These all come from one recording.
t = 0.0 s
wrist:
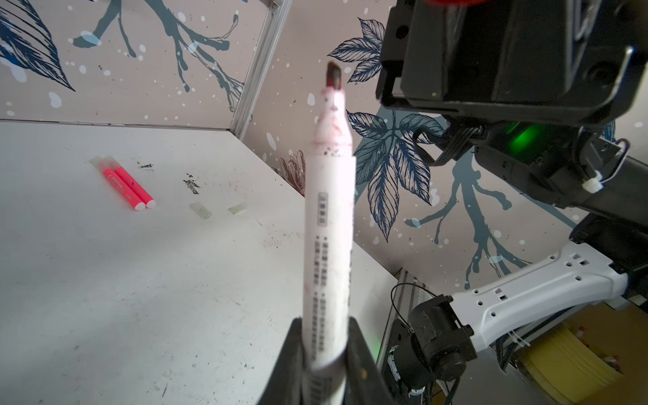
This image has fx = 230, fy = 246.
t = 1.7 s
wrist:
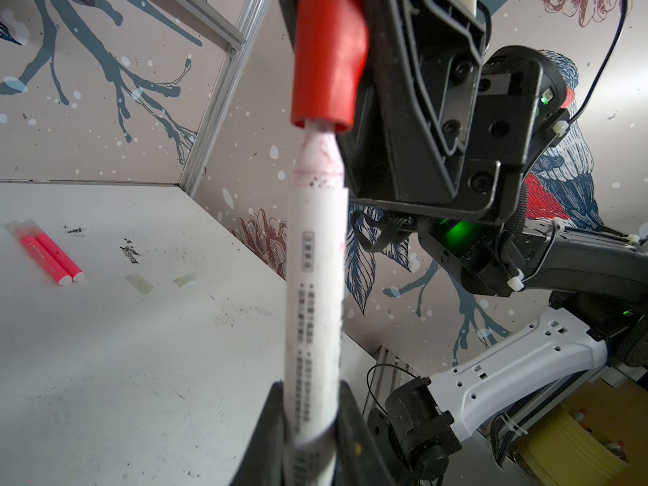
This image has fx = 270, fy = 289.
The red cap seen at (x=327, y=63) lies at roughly 6 cm from the camera.
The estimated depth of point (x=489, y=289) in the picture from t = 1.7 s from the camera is 22 cm.
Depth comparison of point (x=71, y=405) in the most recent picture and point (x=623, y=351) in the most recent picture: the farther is point (x=623, y=351) in the most recent picture.
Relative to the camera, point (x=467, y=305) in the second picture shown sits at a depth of 63 cm.
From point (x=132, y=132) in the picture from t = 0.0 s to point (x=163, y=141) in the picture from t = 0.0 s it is 6 cm.
